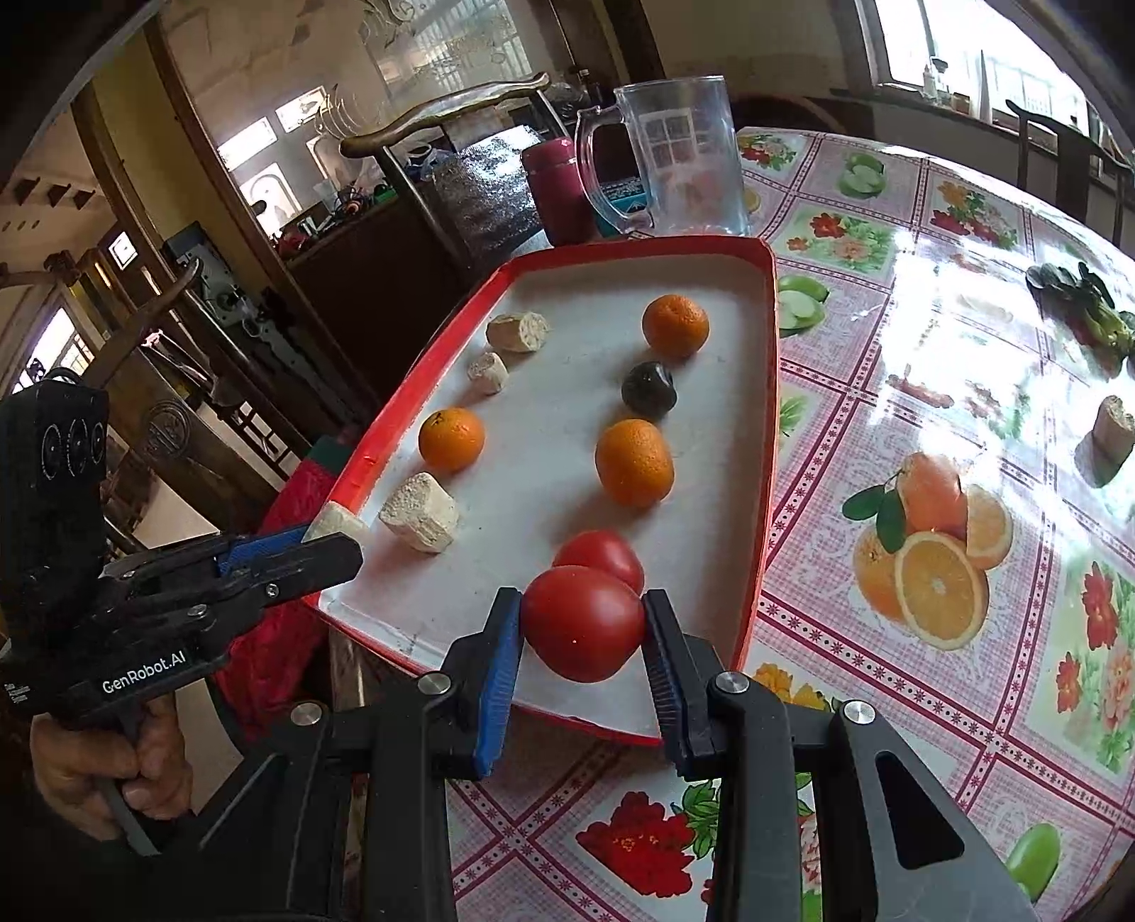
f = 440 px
Input: If you moved straight from the lens to each object at the same pace, which trip, to the orange at (632, 456) or the red tomato at (581, 619), would be slower?
Output: the orange
Input: Of the statements the red tomato at (581, 619) is nearer or the orange at (632, 456) is nearer, regarding closeness to the lens, which one is an error?
Output: the orange is nearer
Input: If you slide a card upward over the picture from the bottom, which of the orange at (632, 456) or the red tomato at (581, 619) disappears sooner?
Output: the red tomato
